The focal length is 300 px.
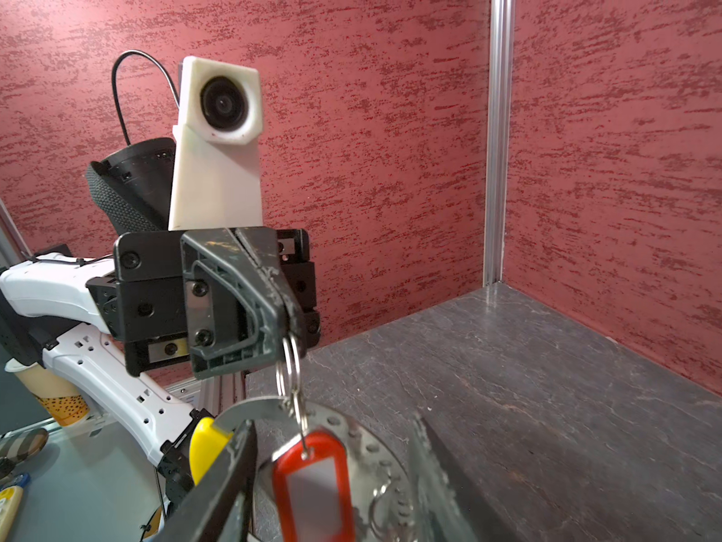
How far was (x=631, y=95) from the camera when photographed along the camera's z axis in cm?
53.3

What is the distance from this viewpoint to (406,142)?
698mm

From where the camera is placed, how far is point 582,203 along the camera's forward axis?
0.654m

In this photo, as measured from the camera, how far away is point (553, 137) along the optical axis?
2.193 feet

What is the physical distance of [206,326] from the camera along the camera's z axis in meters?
0.135

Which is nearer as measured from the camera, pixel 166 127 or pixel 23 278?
pixel 23 278

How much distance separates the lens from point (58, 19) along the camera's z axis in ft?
1.332

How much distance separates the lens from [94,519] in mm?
432

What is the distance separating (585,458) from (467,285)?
50.2 centimetres

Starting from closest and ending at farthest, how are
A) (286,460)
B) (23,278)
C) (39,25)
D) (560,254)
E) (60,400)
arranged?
1. (286,460)
2. (23,278)
3. (39,25)
4. (60,400)
5. (560,254)

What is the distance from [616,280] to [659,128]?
256mm

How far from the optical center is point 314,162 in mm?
631

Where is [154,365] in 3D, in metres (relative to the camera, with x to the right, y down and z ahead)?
(-0.105, 0.045, 0.145)

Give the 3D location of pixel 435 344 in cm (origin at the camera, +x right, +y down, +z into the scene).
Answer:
(15.9, 15.1, 69.6)

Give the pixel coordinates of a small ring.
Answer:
[289,353]

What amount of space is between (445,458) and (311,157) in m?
0.623

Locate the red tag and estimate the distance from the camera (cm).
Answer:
[312, 488], 8.2 cm

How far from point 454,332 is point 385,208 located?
311 millimetres
